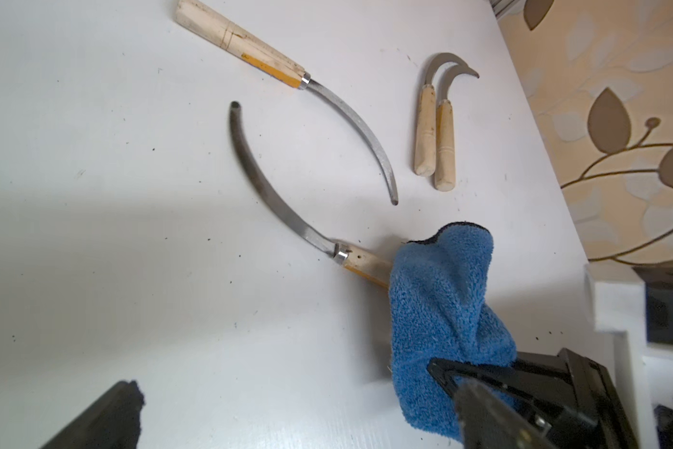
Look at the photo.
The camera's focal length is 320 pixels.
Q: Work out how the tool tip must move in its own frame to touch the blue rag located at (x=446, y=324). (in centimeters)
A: right 10.6, then down 8.3, then forward 11.2
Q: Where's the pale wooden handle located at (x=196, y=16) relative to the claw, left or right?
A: left
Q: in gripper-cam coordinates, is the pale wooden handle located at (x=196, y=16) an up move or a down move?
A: up
